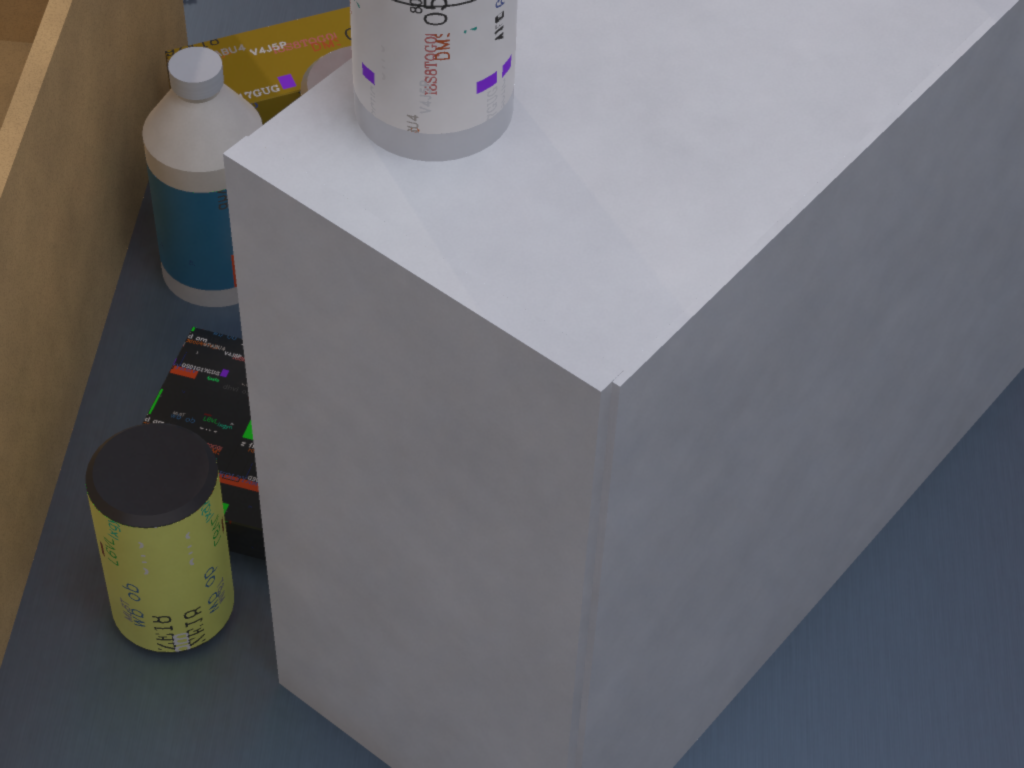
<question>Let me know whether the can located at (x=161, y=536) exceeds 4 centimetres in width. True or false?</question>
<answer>true</answer>
